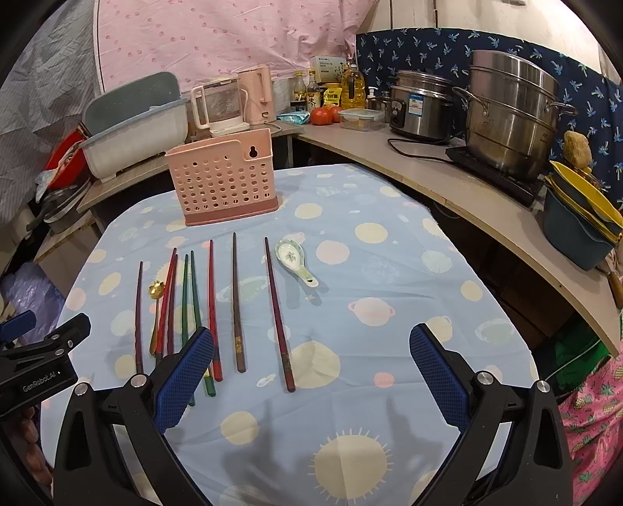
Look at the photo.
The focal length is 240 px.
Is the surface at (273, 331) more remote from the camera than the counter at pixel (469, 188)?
No
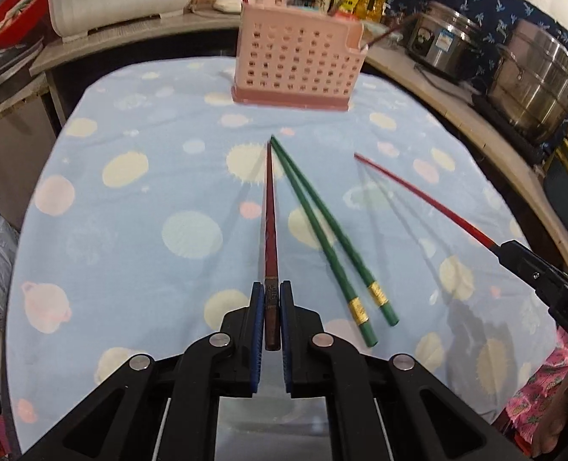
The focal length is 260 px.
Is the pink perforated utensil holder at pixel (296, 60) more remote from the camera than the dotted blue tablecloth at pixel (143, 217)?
Yes
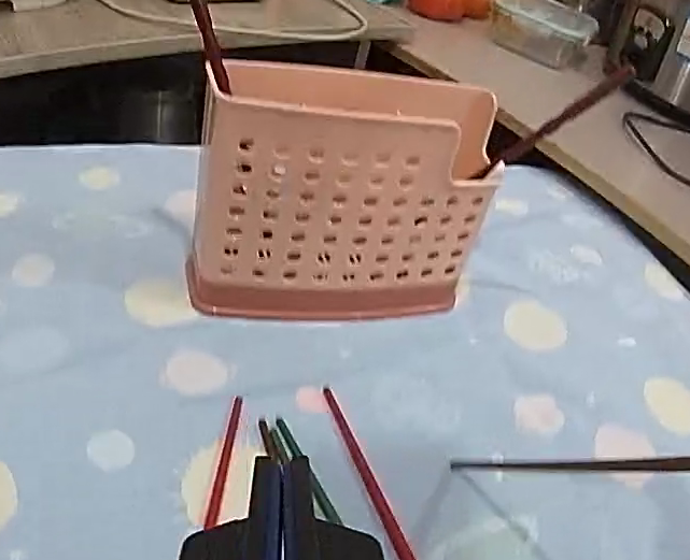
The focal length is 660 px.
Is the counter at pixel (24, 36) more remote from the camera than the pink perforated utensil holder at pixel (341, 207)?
Yes
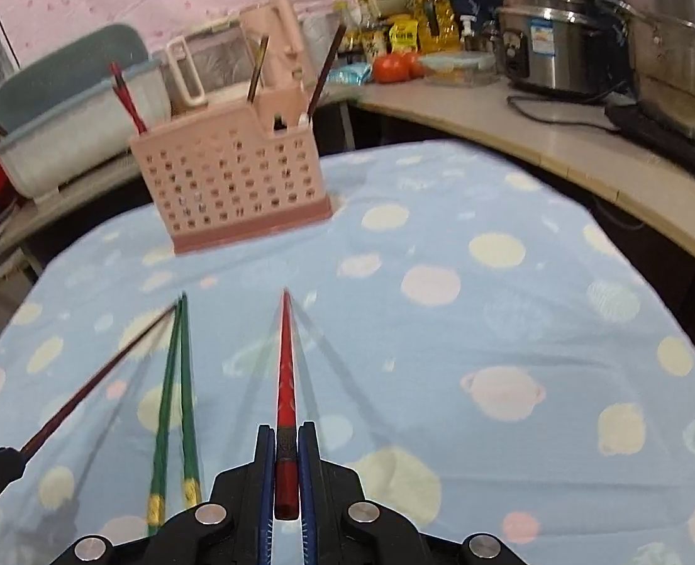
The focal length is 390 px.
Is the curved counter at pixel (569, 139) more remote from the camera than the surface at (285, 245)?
Yes
